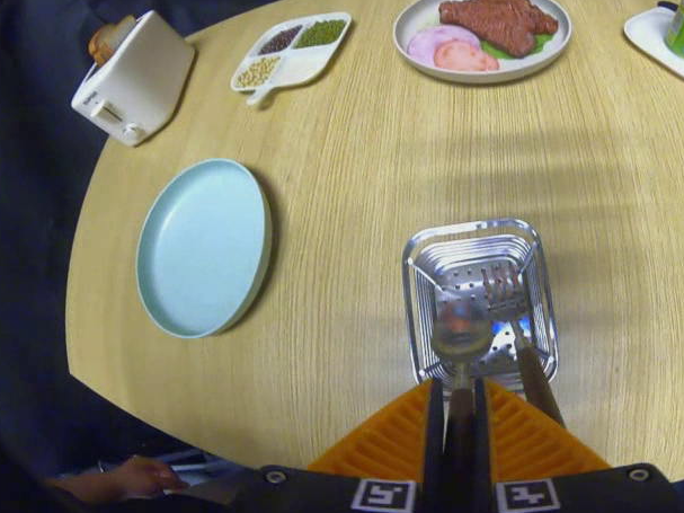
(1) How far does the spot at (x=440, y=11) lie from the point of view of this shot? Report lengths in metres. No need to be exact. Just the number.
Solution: 0.33
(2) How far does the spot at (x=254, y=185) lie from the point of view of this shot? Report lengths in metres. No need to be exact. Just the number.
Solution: 0.36
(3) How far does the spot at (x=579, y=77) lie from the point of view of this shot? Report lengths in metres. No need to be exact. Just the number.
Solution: 0.27
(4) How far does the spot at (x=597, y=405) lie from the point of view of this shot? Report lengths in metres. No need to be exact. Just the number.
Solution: 0.21
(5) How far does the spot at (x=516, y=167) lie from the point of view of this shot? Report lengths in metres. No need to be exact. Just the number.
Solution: 0.28
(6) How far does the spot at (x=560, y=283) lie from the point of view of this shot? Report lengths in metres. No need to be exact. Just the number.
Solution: 0.24
